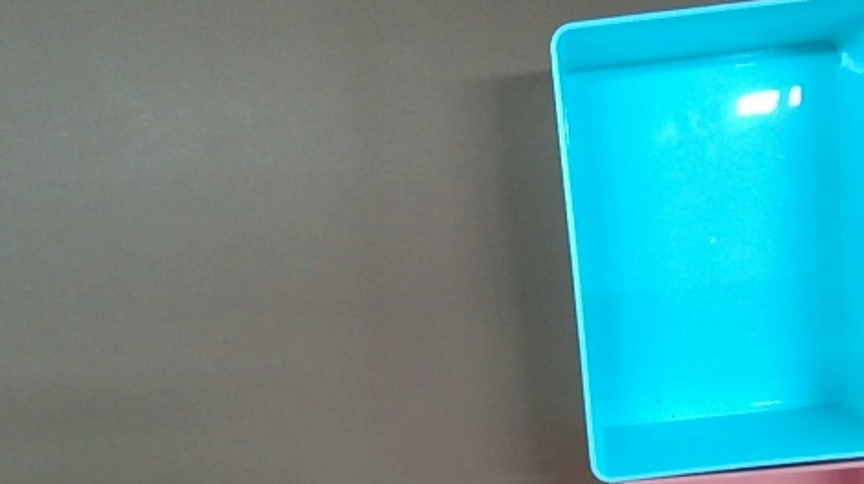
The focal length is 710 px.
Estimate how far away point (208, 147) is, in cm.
58.1
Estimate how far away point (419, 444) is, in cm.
62.2
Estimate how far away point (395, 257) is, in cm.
59.3
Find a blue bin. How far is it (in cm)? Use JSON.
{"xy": [742, 138], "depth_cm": 57.0}
